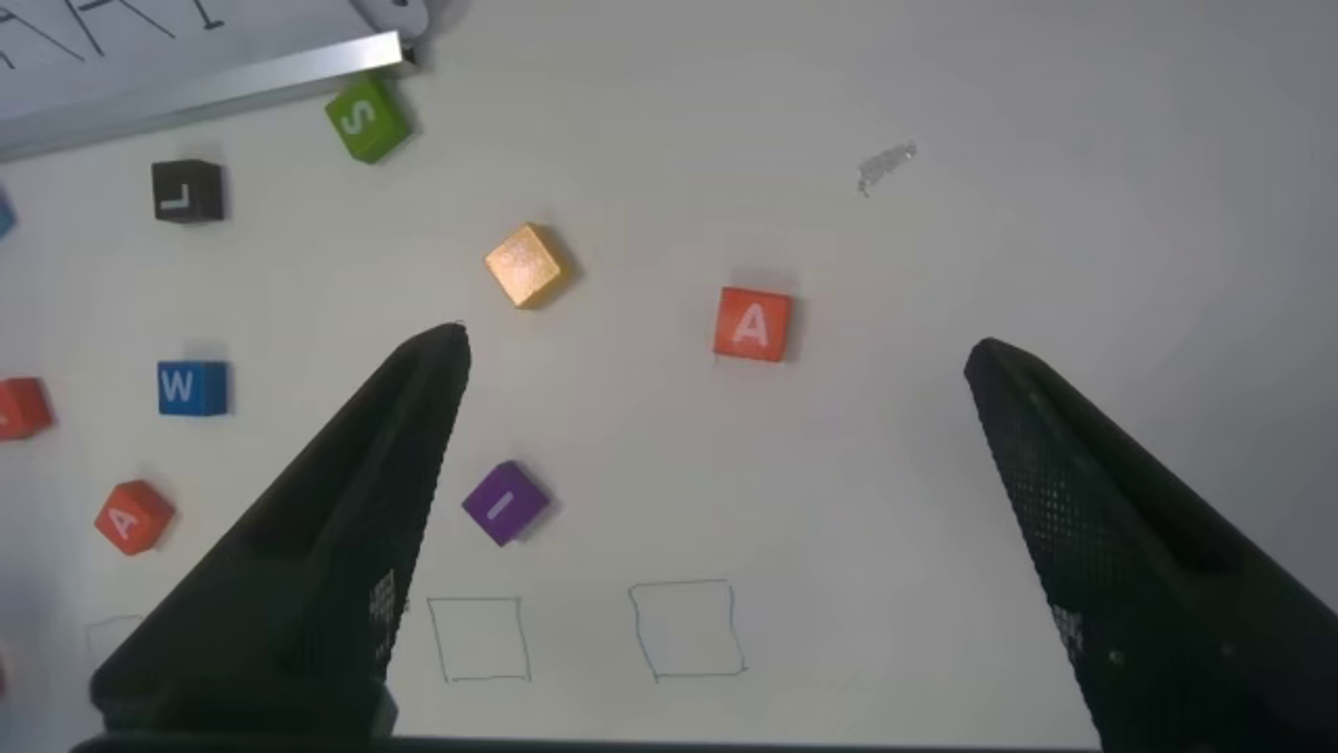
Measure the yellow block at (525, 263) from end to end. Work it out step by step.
Actual span ≈ 3.2 cm
Edges: (507, 239), (547, 293)
Span in the image = √((547 - 507)² + (293 - 239)²) = 67 px
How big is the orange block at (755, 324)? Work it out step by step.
Actual span ≈ 3.1 cm
Edges: (717, 319), (787, 329)
Span in the image = √((787 - 717)² + (329 - 319)²) = 71 px
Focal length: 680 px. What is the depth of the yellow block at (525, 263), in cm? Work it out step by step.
Depth = focal length × actual span / span in the image = 680 × 3.2 / 67 = 32.5 cm
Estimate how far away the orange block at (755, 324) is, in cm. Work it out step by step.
Depth = focal length × actual span / span in the image = 680 × 3.1 / 71 = 29.7 cm
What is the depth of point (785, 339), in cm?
29.9
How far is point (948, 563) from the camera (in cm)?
30.5
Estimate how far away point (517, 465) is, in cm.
33.9
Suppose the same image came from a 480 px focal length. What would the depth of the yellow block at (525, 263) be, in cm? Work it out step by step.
Depth = focal length × actual span / span in the image = 480 × 3.2 / 67 = 22.9 cm
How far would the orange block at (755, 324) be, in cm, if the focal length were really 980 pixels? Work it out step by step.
Depth = focal length × actual span / span in the image = 980 × 3.1 / 71 = 42.8 cm
